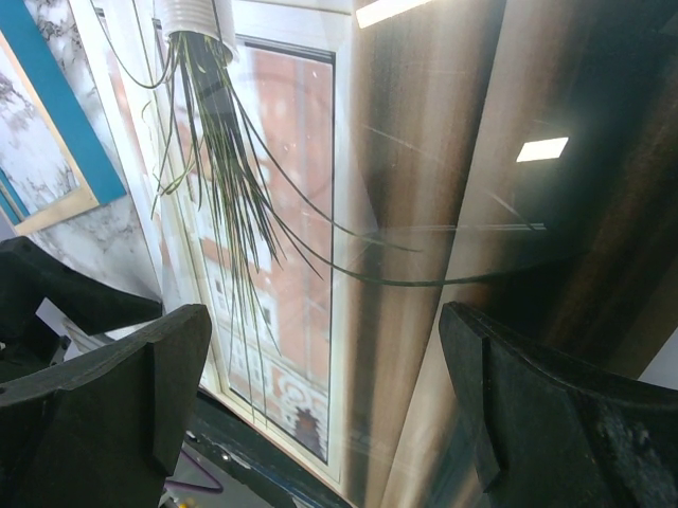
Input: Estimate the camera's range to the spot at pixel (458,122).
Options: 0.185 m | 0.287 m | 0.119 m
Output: 0.119 m
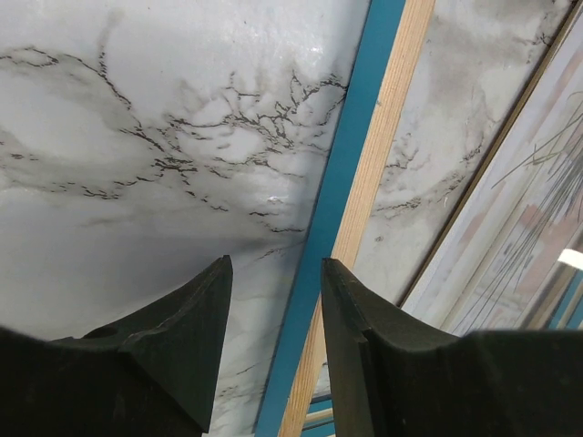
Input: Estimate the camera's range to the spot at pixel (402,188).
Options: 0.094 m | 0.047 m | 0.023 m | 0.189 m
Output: 0.189 m
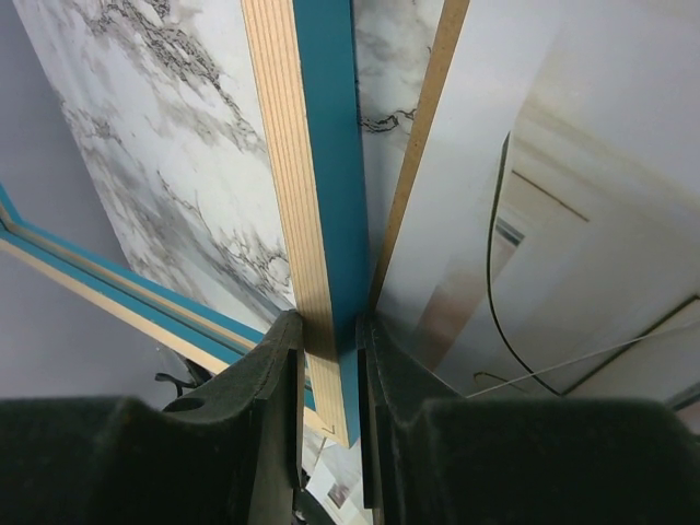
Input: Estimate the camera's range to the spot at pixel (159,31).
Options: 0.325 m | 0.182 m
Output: 0.182 m
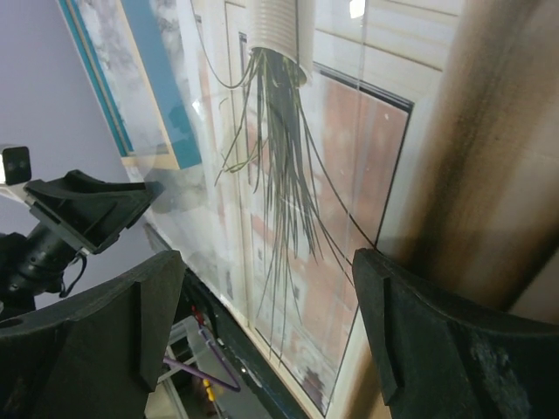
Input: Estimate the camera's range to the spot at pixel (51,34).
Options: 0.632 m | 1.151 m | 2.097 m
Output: 0.632 m
